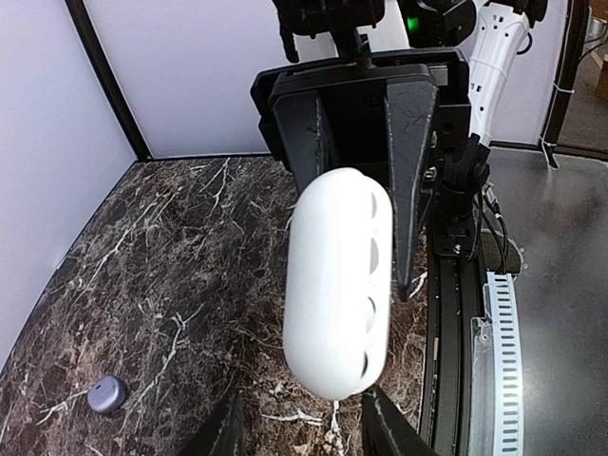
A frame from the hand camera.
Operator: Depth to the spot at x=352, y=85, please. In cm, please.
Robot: Maybe 12 centimetres.
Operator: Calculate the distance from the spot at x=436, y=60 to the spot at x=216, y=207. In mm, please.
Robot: Around 520 millimetres, point to point.
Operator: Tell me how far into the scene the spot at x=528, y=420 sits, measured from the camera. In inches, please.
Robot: The depth is 10 inches.
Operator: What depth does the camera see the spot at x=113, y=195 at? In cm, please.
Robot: I'd estimate 70 centimetres.
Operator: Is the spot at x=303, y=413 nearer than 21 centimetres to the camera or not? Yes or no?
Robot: No.
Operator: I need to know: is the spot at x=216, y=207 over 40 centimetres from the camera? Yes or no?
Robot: Yes.
